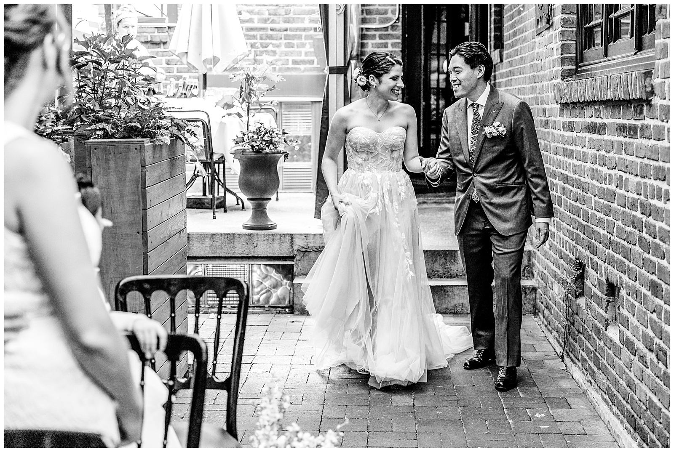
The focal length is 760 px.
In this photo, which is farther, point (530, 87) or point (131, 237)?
point (530, 87)

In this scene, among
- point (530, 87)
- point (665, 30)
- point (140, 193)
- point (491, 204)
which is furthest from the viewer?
point (530, 87)

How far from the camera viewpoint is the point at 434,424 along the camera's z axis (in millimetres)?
3975

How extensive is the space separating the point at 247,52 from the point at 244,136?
1591 mm

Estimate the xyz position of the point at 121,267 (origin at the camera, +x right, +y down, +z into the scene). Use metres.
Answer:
(-1.10, 0.21, 3.90)

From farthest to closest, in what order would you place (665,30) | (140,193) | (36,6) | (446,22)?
(446,22)
(140,193)
(665,30)
(36,6)

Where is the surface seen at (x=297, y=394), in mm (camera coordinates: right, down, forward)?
(-233, 985, 4461)

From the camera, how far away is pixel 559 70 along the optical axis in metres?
4.98

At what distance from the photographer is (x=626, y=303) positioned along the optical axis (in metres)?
3.72

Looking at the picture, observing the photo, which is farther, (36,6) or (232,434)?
(232,434)

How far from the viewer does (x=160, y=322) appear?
13.9 ft

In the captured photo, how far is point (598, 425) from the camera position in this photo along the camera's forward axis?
13.0ft

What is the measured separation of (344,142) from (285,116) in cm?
492

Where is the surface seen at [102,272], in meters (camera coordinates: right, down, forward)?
(-1.20, 0.24, 3.89)

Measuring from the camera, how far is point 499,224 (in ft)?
14.9

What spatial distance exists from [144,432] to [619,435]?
8.73ft

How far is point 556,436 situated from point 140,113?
2.67m

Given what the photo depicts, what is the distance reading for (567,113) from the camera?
4.88 metres

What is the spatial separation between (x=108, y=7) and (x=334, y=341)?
4806mm

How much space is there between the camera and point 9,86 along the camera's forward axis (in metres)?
1.61

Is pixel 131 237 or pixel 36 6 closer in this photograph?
pixel 36 6

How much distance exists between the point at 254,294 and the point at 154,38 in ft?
14.8

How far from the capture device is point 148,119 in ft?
12.9
